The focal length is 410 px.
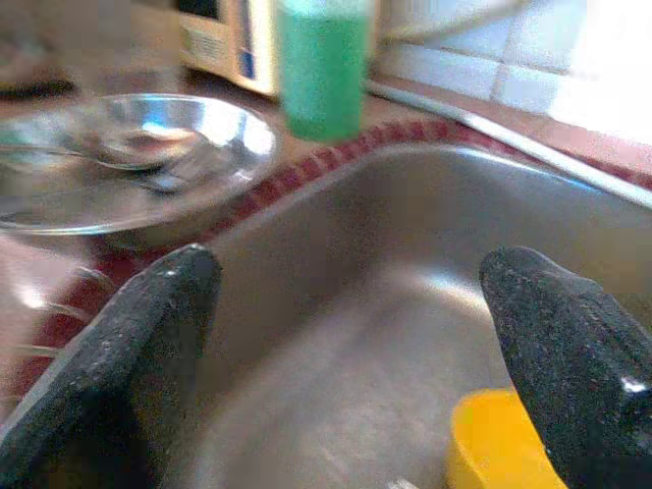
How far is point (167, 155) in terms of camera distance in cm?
26.0

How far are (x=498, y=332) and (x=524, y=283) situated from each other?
1.7 cm

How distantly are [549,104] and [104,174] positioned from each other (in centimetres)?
35.7

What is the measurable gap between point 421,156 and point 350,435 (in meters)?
0.219

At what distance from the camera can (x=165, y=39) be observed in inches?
13.47

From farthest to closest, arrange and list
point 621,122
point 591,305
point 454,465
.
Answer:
point 621,122 → point 454,465 → point 591,305

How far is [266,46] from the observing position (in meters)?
0.298

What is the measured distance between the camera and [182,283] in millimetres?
76

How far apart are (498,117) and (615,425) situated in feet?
1.108

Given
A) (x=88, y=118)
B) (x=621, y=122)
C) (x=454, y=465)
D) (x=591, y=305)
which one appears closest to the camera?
(x=591, y=305)

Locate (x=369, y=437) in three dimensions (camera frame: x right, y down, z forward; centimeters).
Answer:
(3.3, 13.7, 28.2)

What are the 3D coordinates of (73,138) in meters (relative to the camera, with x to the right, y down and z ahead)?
(-0.158, -0.066, 0.257)

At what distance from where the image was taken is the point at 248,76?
32.2 cm

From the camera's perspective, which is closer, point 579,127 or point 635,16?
point 635,16

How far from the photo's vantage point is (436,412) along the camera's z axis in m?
0.296

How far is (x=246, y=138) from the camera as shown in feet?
0.822

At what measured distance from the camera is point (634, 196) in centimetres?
25.7

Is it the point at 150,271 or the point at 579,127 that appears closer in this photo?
the point at 150,271

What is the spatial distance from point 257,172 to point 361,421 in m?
0.196

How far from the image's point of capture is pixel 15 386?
0.443ft

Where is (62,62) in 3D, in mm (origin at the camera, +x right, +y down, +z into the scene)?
(-224, -155, 349)

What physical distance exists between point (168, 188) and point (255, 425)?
171mm

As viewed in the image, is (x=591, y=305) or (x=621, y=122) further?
(x=621, y=122)
